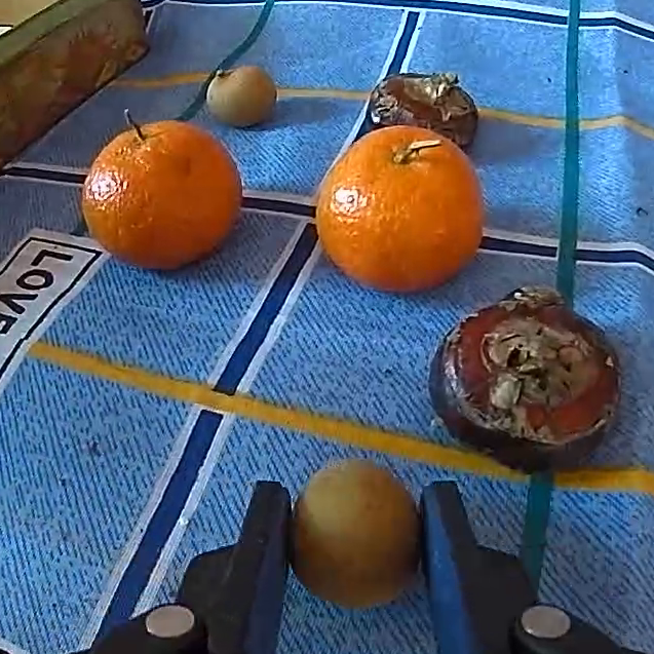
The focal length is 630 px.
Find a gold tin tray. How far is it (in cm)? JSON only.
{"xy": [71, 36], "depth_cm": 24.0}
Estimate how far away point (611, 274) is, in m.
0.175
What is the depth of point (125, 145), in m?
0.169
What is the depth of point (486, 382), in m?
0.130
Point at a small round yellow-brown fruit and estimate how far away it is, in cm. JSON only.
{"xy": [355, 537], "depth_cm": 10.7}
